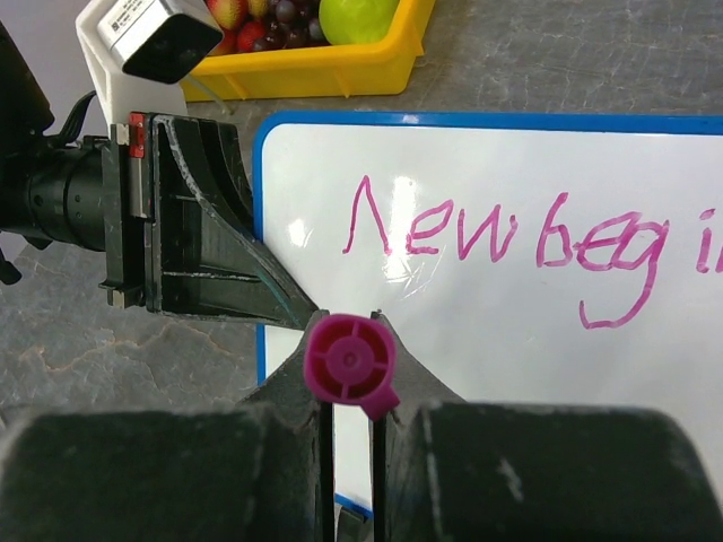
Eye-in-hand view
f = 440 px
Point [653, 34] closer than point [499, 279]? No.
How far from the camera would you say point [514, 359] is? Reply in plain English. The camera is separated from point [514, 359] by 18.4 centimetres.
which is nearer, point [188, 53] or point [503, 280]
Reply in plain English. Between point [188, 53] and point [503, 280], the one more in the foreground is point [503, 280].
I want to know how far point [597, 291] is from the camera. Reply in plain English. The range from the camera to point [597, 291] is 16.3 centimetres.
